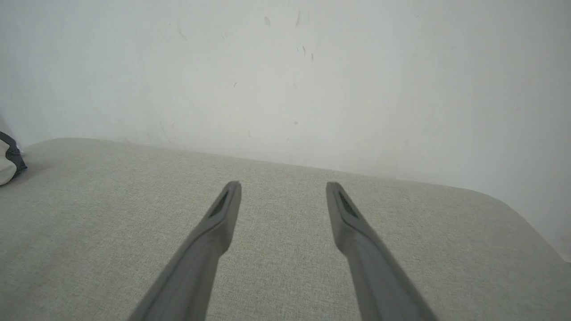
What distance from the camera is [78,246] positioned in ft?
0.812

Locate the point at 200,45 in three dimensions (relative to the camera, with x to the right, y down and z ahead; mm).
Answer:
(-190, -263, 500)

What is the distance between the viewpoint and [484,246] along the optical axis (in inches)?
11.46

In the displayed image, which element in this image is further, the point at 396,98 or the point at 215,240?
the point at 396,98

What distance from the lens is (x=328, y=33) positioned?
1.440 feet

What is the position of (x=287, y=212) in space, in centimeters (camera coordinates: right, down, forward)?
(0.5, 7.6, 31.6)

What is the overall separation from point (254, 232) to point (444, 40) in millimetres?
486

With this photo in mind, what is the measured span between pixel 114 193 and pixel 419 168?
2.107 feet

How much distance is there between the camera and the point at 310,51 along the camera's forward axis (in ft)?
1.518

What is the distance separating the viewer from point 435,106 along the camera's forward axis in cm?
47.0

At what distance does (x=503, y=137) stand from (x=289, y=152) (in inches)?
19.56

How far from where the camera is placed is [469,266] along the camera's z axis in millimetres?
259

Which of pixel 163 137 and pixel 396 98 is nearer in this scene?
pixel 396 98

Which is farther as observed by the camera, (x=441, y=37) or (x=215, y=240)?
(x=441, y=37)

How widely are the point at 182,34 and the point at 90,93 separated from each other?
37.5 centimetres

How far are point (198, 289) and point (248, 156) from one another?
577mm

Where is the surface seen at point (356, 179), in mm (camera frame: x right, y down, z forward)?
(138, 37, 417)

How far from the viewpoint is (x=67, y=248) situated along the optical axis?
0.244 meters

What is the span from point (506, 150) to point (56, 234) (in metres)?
0.833

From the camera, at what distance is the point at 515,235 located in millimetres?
321

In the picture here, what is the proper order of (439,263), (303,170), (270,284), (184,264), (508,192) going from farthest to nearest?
(508,192) → (303,170) → (439,263) → (270,284) → (184,264)

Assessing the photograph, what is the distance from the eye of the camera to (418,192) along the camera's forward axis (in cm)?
39.5

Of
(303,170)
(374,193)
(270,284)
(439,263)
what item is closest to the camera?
(270,284)
